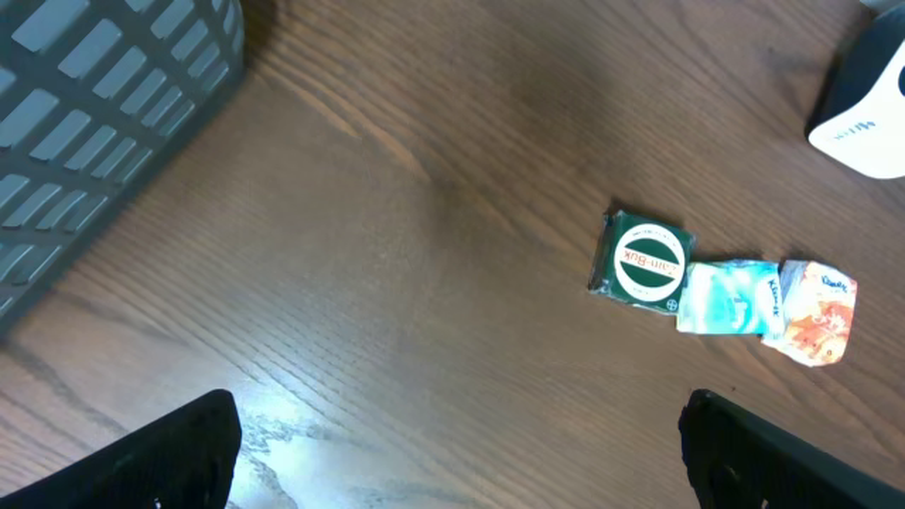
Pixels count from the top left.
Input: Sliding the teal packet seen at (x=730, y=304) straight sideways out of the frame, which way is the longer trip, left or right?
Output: Left.
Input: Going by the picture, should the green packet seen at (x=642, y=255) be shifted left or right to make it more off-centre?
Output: Right.
